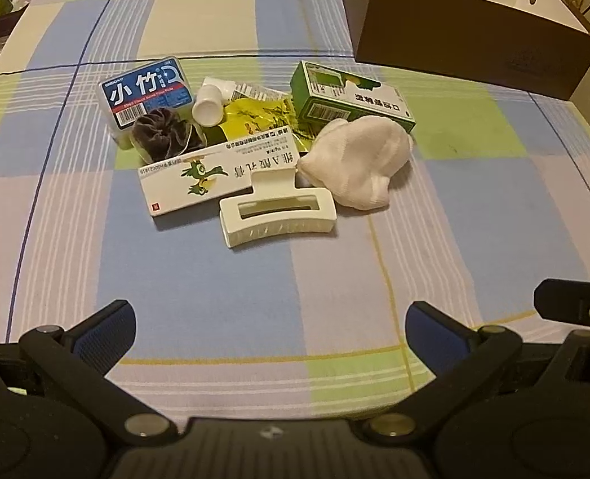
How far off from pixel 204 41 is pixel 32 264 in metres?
0.332

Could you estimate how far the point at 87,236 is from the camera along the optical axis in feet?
1.020

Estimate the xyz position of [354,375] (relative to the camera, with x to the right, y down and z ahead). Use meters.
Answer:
(0.042, 0.096, 0.284)

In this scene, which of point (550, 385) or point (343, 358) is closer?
point (550, 385)

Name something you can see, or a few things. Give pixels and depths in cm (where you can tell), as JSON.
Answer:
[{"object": "yellow-green foil packet", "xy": [257, 116], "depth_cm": 37.2}, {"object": "green-and-white cardboard box", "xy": [350, 100], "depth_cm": 36.4}, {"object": "table", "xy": [479, 195], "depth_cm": 38.7}, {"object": "dark mesh scrunchie-like ball", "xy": [161, 136]}]

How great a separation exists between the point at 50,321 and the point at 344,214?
25.0 centimetres

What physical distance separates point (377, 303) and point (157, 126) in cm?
23.4

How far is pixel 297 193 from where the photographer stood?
0.325m

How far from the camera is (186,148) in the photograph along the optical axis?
336mm

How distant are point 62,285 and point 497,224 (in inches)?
15.10

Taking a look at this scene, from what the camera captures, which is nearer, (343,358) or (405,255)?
(343,358)

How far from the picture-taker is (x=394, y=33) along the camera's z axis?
0.436 metres

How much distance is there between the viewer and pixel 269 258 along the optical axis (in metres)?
0.323

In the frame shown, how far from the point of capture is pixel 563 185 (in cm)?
41.2

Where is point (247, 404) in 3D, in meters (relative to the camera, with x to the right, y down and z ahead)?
(-0.030, 0.111, 0.265)

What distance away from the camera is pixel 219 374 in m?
0.272

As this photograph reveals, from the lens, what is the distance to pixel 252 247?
32.6 centimetres

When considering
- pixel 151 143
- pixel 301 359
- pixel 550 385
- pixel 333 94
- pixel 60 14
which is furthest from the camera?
pixel 60 14
